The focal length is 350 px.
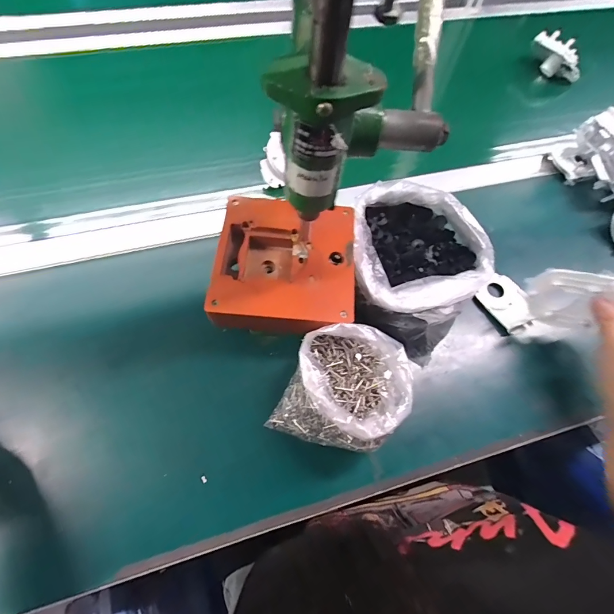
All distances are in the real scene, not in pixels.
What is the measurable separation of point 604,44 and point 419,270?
0.78 meters

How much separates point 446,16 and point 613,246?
2.012 feet

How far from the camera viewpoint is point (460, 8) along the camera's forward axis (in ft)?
2.40

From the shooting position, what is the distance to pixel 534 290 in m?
0.41

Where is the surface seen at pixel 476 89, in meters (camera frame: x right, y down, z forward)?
(0.411, -0.525, 0.852)

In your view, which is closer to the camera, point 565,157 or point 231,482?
point 231,482

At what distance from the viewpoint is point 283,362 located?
15.81 inches

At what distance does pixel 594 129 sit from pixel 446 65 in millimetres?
540

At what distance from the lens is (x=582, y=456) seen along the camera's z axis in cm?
54.3

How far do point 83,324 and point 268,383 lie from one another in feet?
0.87

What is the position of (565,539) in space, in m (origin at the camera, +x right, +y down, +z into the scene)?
(0.164, 0.147, 0.223)

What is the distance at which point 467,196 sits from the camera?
696 mm

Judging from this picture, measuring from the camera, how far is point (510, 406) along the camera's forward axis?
15.78 inches

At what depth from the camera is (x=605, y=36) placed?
2.491ft

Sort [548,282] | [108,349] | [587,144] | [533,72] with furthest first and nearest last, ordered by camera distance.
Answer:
[533,72], [587,144], [108,349], [548,282]

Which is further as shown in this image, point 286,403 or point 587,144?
point 587,144

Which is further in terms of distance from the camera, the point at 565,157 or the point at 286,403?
the point at 565,157

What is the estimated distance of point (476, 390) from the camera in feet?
1.33

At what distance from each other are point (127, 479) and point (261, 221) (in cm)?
30.7

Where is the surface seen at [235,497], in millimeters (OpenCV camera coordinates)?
(-71, 190, 350)

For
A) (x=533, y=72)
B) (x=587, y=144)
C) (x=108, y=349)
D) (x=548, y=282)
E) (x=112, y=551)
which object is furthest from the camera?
(x=533, y=72)

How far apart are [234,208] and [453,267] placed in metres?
0.28

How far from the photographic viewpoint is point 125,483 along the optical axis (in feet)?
1.18
